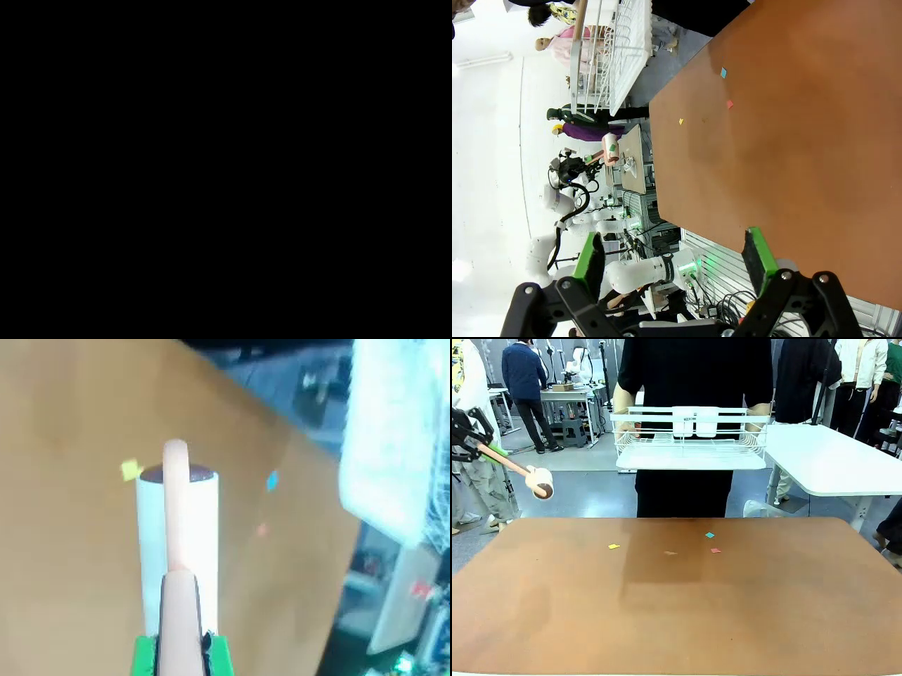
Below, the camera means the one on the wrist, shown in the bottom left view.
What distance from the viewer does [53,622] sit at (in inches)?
17.57

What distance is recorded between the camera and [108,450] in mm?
473

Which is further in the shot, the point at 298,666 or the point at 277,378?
the point at 277,378

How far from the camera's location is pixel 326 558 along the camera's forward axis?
38.62 inches

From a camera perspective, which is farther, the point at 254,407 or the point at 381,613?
the point at 381,613

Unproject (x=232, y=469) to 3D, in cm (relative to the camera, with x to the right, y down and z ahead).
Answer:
(1.2, -6.0, 65.2)

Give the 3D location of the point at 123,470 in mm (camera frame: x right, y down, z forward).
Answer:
(-122, -47, 494)

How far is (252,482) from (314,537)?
0.910ft

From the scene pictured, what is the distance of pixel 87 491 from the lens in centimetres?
46.0

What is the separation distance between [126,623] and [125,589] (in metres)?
0.052

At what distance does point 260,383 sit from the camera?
6.646 ft

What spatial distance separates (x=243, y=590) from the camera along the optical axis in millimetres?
735

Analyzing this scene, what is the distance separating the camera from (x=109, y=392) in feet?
1.509

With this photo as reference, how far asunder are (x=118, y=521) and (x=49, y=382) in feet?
0.625

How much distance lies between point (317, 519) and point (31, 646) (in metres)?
0.654

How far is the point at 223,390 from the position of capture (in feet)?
1.993

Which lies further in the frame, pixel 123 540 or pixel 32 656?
pixel 123 540

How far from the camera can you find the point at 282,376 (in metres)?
2.167

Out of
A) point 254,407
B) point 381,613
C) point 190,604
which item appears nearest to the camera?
point 190,604

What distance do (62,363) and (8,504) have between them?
0.531 ft

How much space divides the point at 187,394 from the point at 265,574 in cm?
38.1

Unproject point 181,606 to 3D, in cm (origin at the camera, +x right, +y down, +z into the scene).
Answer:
(-1.5, 3.6, 14.7)

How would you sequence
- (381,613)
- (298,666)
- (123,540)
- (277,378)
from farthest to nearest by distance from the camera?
(277,378) > (381,613) > (298,666) > (123,540)
